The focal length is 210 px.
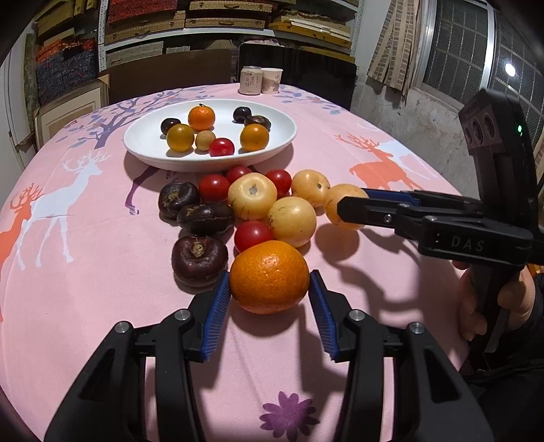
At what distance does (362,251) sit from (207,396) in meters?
0.171

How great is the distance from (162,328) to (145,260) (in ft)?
0.332

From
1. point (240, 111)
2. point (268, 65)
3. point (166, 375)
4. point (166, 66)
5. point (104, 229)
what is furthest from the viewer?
point (268, 65)

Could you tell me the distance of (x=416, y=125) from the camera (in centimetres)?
111.0

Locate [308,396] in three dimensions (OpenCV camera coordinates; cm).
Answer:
(2.4, 10.3, 9.2)

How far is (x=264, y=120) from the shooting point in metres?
0.302

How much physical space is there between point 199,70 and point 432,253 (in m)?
1.482

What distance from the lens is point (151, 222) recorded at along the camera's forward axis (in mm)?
174

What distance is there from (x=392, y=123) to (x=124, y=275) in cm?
179.8

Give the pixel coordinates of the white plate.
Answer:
[149,149]

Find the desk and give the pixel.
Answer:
(84, 288)

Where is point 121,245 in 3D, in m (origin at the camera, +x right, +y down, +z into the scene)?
(-0.130, 0.019, 0.151)

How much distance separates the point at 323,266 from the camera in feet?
0.541

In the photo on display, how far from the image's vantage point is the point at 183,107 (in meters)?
0.332

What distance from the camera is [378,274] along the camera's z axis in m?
0.163

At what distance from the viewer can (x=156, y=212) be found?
0.604 ft

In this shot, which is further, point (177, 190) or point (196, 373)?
point (177, 190)

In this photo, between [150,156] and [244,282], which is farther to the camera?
[150,156]

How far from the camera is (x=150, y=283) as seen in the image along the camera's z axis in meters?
0.134
